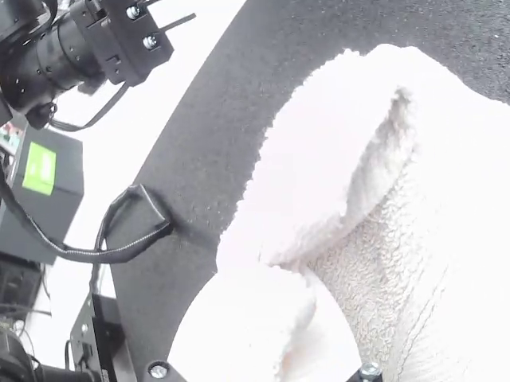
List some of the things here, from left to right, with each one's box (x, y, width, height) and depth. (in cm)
- black box: [0, 127, 84, 137]; 73.9 cm
- black box: [0, 253, 43, 69]; 86.8 cm

